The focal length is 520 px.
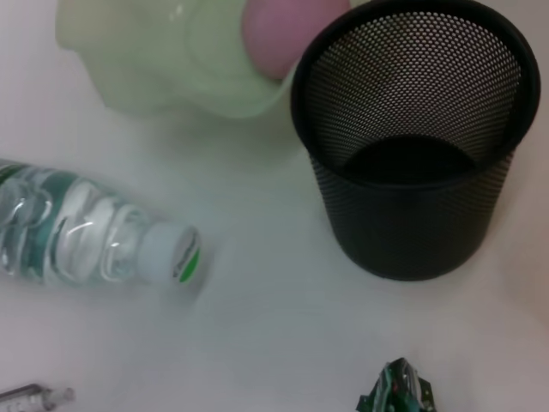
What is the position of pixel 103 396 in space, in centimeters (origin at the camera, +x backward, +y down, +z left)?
(-26.1, 9.5, 8.8)

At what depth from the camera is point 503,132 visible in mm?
211

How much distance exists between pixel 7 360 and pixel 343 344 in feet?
0.596

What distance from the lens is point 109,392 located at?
26.2cm

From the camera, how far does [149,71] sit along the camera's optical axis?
1.091ft

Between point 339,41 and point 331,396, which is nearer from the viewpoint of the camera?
point 339,41

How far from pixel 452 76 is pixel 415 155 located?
57mm

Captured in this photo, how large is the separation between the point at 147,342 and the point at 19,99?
0.694 feet

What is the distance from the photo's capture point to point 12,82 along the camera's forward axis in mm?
379

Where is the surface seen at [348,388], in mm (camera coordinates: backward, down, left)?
(-239, 83, -31)

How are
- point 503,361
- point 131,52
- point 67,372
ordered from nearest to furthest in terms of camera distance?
point 503,361, point 67,372, point 131,52

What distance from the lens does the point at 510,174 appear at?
0.269 metres

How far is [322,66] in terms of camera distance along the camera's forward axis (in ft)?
0.690

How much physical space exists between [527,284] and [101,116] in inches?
10.71

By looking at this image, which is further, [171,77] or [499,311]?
[171,77]

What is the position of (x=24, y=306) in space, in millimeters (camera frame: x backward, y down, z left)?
(-296, 56, 144)

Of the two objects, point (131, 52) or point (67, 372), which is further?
point (131, 52)

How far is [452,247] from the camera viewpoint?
0.226 m

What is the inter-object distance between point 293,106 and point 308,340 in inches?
4.71

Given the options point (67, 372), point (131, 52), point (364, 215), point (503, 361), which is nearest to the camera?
point (364, 215)

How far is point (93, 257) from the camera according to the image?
9.93 inches

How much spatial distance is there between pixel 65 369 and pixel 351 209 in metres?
0.178

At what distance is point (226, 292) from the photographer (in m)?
0.273
